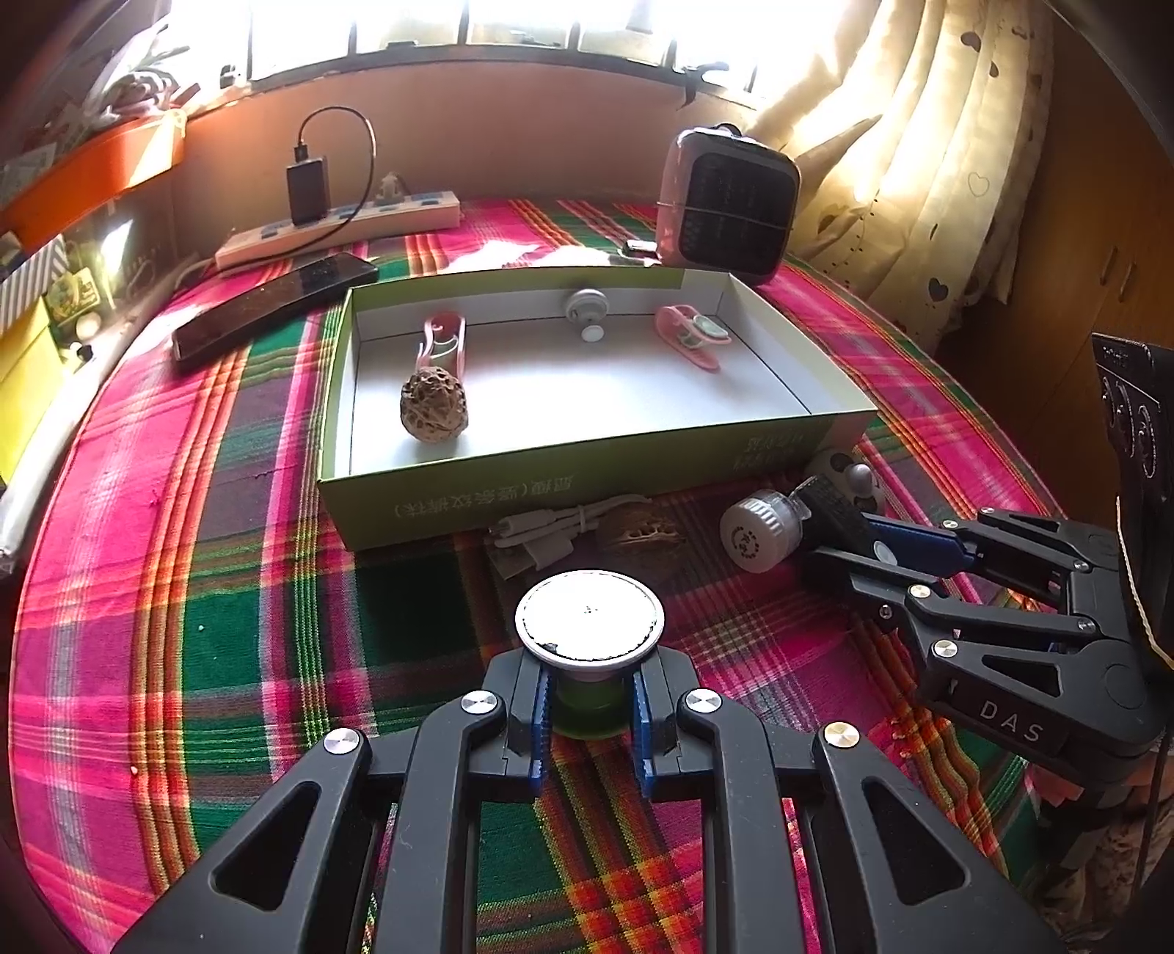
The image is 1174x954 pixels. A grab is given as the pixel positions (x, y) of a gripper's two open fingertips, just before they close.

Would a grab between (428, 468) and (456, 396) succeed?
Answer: Yes

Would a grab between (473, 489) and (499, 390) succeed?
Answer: No

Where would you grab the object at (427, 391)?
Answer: [[387, 437], [484, 434]]

